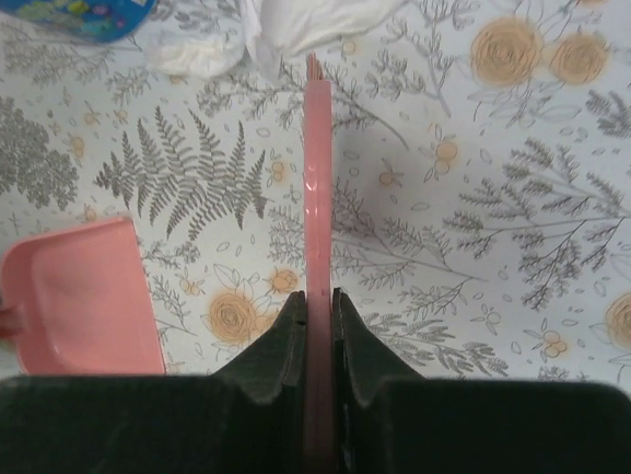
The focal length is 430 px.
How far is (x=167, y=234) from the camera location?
0.35 m

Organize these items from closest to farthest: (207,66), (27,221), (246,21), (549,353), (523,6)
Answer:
(523,6) < (549,353) < (246,21) < (207,66) < (27,221)

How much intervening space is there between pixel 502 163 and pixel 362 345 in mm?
212

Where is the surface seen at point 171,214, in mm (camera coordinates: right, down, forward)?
(-115, -18, 345)

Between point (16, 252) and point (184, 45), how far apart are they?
24.4cm

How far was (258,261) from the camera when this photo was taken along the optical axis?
327 millimetres

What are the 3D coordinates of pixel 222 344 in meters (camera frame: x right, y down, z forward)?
(-0.075, 0.087, 0.347)

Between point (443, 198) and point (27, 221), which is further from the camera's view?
point (27, 221)

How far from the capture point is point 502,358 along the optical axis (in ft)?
0.92

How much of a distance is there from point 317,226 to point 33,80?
0.35m

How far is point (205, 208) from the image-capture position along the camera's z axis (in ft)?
1.10

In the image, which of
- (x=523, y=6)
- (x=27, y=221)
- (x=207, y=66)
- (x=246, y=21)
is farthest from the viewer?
(x=27, y=221)

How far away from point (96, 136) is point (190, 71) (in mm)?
102

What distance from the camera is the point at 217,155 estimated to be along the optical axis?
1.066 ft

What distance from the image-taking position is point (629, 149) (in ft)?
0.79

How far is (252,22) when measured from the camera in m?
0.29

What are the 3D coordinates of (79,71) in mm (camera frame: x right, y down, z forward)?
(-192, -134, 353)

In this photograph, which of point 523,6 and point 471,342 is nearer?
point 523,6

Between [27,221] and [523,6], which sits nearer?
[523,6]

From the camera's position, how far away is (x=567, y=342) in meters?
0.27

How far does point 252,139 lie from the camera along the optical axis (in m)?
0.31

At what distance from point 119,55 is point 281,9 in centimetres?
13.8
